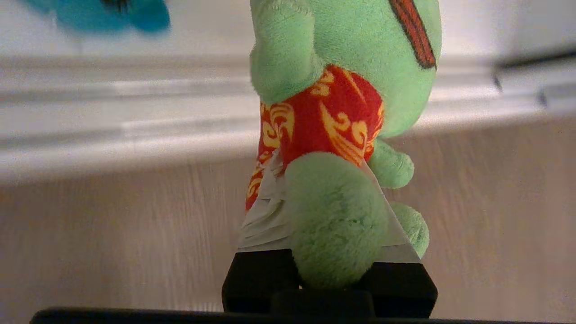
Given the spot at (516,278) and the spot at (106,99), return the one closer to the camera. The spot at (106,99).
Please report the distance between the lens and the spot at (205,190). 39.5 cm.
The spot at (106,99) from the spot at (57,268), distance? 21.2 cm.
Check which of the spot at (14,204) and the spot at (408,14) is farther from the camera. The spot at (14,204).
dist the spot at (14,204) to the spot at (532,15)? 75.8 cm.
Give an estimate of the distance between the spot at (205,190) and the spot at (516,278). 77.4 cm.
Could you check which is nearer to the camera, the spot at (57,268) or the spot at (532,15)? The spot at (57,268).
